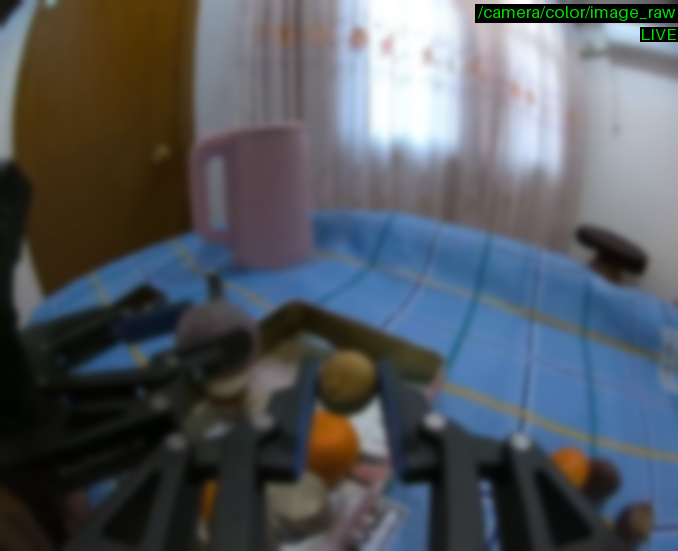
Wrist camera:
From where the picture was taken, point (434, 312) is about 318 mm away.
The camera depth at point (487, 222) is 1388 mm.
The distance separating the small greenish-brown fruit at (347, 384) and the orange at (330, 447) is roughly 65 mm.
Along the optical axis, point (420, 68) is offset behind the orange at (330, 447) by 833 mm.
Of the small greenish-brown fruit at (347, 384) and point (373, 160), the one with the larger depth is point (373, 160).
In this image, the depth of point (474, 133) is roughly 1125 mm.
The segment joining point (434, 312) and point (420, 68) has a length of 1171 mm.
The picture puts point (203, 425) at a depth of 180 mm.
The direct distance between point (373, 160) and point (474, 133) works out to 533 mm.
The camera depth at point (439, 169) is 1212 mm.
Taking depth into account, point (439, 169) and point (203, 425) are 1320 mm apart.
